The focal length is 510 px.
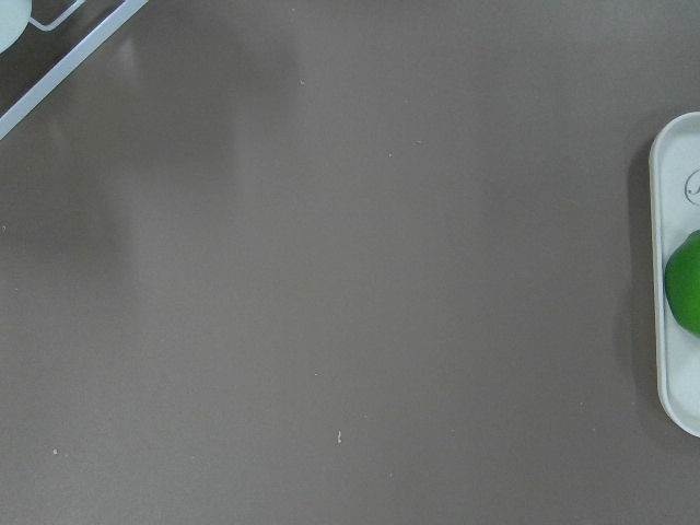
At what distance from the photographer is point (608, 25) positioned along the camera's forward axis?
1.175 feet

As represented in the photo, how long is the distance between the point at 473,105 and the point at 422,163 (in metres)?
0.054

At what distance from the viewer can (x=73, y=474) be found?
0.328m

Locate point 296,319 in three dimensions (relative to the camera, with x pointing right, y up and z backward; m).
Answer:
(-0.036, -0.036, -0.339)

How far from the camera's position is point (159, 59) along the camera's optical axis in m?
0.345

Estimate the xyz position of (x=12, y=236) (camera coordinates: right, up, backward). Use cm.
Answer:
(-22.3, 1.9, -33.5)

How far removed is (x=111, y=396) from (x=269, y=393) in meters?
0.103

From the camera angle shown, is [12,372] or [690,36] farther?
[690,36]

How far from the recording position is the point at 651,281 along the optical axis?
350mm

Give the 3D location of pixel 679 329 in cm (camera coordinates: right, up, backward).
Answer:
(22.4, -4.4, -34.5)

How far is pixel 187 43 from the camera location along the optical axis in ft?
1.136

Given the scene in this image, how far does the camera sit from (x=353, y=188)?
1.133 feet

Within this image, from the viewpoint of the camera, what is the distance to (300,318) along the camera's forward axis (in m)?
0.339

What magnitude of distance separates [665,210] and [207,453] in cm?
35.1

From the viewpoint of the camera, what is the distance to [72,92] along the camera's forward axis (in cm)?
34.1

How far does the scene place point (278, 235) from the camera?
0.342 metres

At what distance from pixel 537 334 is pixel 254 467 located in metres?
0.208

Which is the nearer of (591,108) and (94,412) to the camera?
(94,412)

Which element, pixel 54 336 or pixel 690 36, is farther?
pixel 690 36

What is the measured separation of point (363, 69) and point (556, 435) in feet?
0.922

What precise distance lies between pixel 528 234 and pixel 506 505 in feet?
0.598
